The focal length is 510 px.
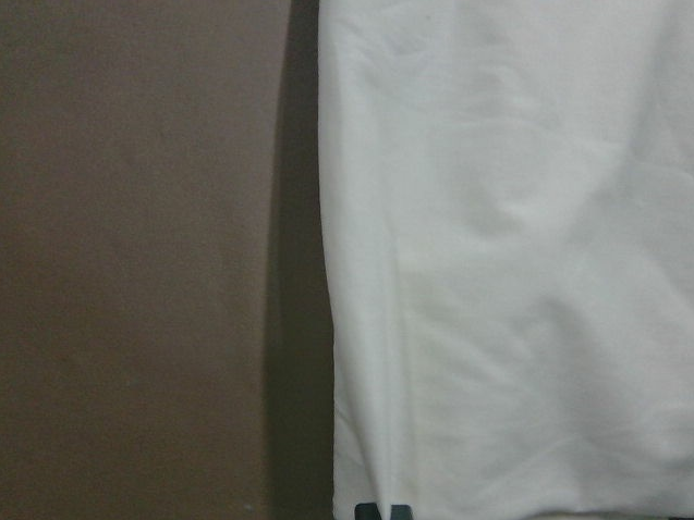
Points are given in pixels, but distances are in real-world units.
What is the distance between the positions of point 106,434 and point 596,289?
179 mm

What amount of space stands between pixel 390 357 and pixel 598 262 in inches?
3.92

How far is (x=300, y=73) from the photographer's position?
18.4 cm

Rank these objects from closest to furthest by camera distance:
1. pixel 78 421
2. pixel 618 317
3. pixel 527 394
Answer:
1. pixel 78 421
2. pixel 527 394
3. pixel 618 317

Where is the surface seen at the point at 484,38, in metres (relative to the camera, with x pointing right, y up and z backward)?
(0.054, 0.087, -0.198)

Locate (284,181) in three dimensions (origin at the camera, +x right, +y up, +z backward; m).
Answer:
(-0.022, 0.028, -0.178)

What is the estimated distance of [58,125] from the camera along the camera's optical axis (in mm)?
160

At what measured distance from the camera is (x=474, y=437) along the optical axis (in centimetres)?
16.6

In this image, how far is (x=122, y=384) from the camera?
0.158 meters

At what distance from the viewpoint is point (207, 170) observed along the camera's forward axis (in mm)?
171

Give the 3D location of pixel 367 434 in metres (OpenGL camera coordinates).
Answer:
(0.006, -0.050, -0.144)

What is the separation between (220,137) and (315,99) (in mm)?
37

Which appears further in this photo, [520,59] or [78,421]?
[520,59]

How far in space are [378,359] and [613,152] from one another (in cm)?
14.0

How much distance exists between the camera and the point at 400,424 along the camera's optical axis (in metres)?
0.156

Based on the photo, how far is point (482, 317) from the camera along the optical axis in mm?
174

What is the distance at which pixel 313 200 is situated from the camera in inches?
7.11

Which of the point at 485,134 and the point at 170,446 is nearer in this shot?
the point at 170,446

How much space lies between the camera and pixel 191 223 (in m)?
0.168

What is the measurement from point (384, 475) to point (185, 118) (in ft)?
0.426

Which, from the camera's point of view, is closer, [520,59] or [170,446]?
[170,446]

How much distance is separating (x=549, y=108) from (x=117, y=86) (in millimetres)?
159

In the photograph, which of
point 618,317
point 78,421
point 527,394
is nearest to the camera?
point 78,421
